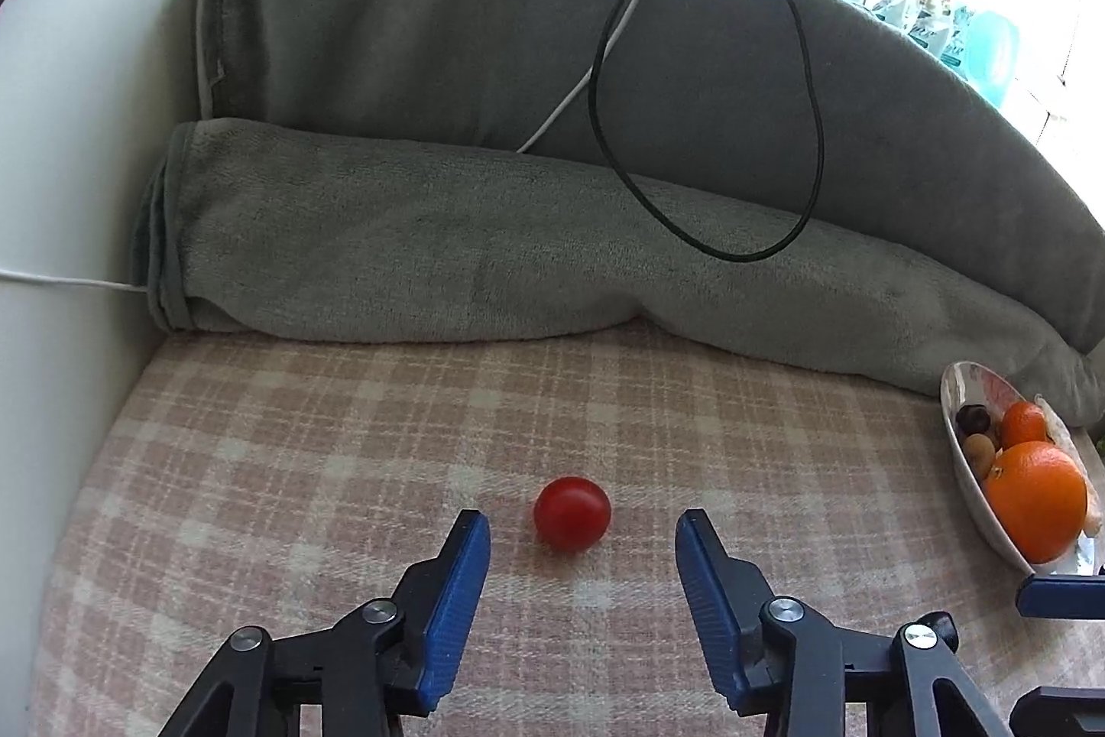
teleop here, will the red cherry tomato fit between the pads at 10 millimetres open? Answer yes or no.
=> no
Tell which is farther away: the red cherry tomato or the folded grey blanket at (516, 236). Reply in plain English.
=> The folded grey blanket is the more distant one.
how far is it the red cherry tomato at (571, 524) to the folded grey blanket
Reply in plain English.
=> About 122 millimetres apart.
